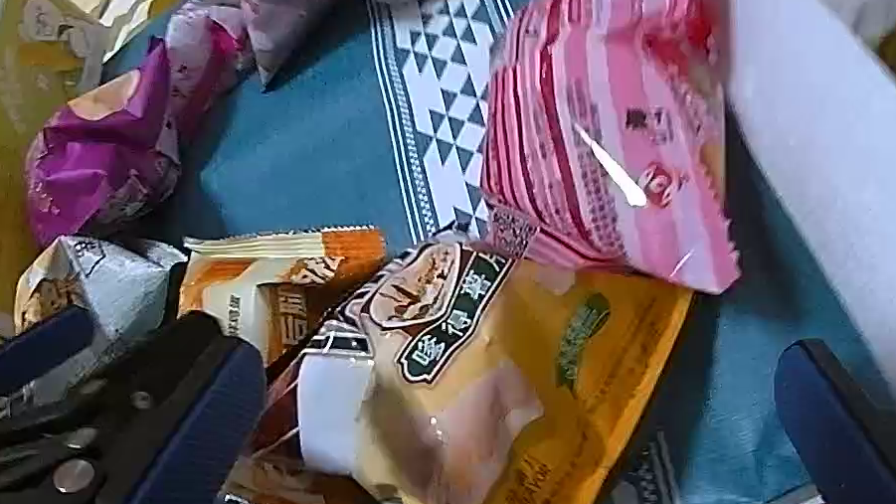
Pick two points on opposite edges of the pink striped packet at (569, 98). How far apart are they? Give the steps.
Physical size ≈ 6.4 cm
Edges: (488, 106), (720, 84)
Size in pixels = sqrt((720 - 488)^2 + (106 - 84)^2) = 233 px
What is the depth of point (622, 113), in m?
0.146
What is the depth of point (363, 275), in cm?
20.1
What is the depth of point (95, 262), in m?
0.239
